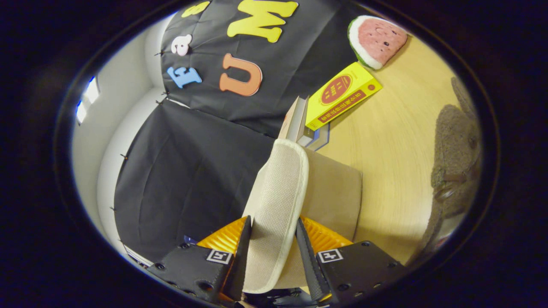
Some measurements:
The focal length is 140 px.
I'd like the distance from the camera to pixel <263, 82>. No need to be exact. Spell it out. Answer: Seventy-four centimetres
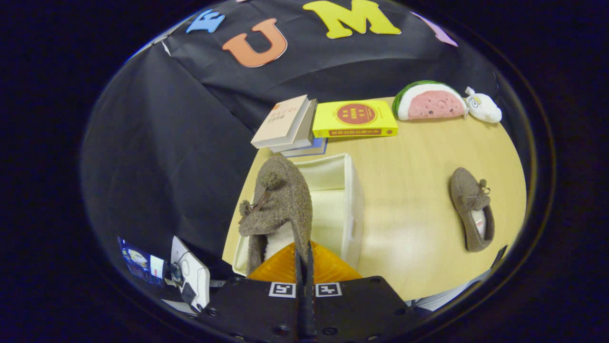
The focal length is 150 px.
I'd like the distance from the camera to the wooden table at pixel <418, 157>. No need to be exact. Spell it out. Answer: Thirty-five centimetres
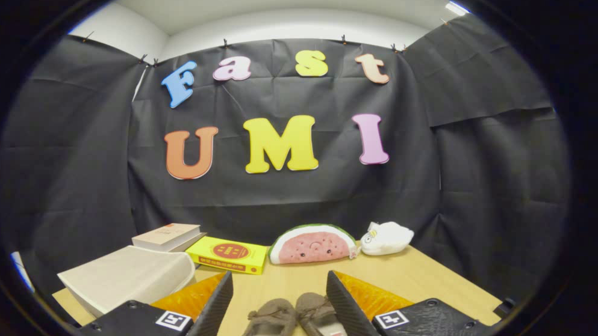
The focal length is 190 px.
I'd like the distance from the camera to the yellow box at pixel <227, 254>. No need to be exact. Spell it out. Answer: Fifty-four centimetres
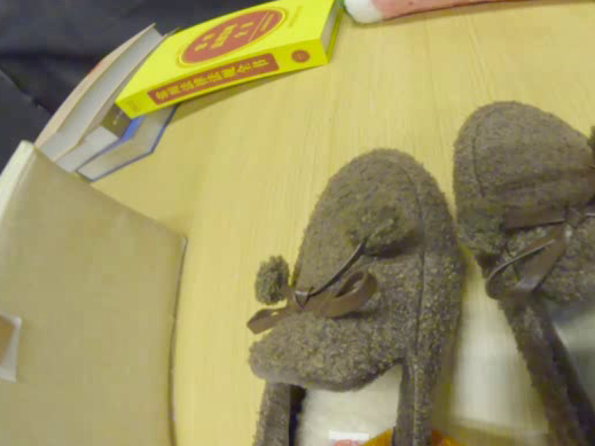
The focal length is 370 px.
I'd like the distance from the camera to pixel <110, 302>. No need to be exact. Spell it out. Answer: Twenty-four centimetres
